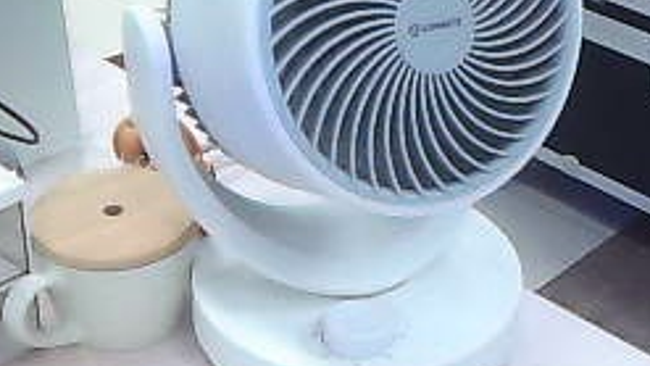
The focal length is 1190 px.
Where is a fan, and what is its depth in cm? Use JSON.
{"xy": [375, 25], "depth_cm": 58.0}
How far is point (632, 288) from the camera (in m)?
2.018
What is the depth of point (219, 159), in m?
0.725
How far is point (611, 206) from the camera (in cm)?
223.0
